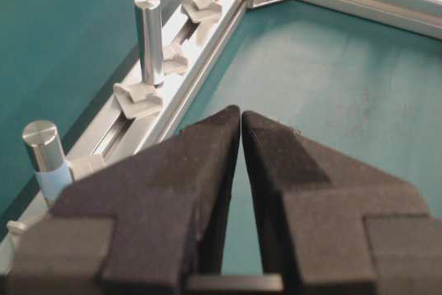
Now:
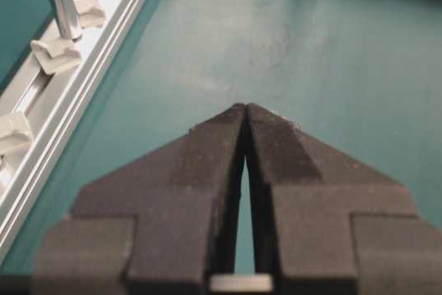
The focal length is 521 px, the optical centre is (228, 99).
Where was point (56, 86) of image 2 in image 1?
[134, 132]
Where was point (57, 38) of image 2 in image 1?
[139, 82]
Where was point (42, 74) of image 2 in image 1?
[121, 118]
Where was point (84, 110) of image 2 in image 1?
hidden
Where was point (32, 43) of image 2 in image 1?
[115, 85]
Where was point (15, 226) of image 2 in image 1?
hidden
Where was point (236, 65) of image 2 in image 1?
[314, 125]
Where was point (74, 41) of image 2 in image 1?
[155, 87]
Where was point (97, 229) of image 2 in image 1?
on the gripper
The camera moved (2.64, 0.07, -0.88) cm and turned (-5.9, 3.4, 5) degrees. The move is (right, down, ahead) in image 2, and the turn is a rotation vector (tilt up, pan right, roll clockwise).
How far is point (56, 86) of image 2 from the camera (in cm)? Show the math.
In image 1: (134, 132)
Lens distortion: small
With the camera's turn undone = (134, 132) rotated by (5.9, -3.4, -5) degrees = (103, 88)
Shift in x = 103 − 56 = 47 px
Pixels from centre = 103 − 228 = -125 px
Depth = (focal length × move right − pixels from centre × move ahead) / shift = (521 × 2.64 − (-125) × (-0.88)) / 47 = (1375.44 − 110) / 47 = 1265.44 / 47 = 26.9 cm
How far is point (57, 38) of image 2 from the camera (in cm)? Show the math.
In image 1: (139, 82)
Lens distortion: small
With the camera's turn undone = (139, 82) rotated by (5.9, -3.4, -5) degrees = (102, 37)
Shift in x = 102 − 57 = 45 px
Pixels from centre = 102 − 228 = -126 px
Depth = (focal length × move right − pixels from centre × move ahead) / shift = (521 × 2.64 − (-126) × (-0.88)) / 45 = (1375.44 − 110.88) / 45 = 1264.56 / 45 = 28.1 cm
